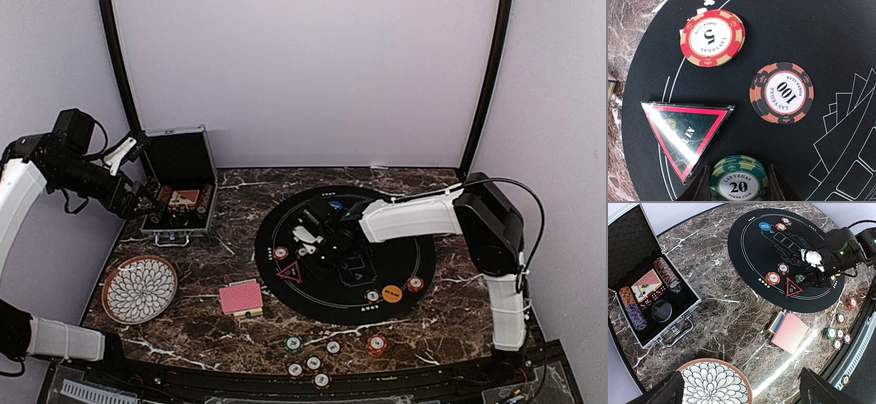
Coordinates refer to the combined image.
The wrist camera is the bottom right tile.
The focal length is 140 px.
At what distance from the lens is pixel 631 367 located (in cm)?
30.3

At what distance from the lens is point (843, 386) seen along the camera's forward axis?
1.107 ft

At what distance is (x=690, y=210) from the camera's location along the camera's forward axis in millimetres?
467

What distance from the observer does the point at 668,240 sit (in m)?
0.435

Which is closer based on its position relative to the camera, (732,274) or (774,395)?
(774,395)

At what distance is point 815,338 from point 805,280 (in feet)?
0.580

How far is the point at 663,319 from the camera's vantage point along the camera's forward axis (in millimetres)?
340

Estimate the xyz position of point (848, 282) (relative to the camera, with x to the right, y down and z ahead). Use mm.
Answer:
(453, -87, 466)

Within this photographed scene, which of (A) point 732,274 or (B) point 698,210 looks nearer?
(A) point 732,274

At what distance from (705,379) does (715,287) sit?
0.811ft

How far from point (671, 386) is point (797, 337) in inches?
13.11

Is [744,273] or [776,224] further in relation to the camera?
[776,224]

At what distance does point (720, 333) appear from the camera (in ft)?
1.193

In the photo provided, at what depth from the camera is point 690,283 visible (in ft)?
1.300

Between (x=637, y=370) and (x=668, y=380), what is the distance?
0.359 meters

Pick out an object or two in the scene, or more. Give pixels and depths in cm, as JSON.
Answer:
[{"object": "marble table", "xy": [775, 374], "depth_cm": 34.3}]

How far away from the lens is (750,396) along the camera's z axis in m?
0.297

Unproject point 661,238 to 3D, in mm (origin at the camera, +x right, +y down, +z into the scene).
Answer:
(-279, -239, 436)
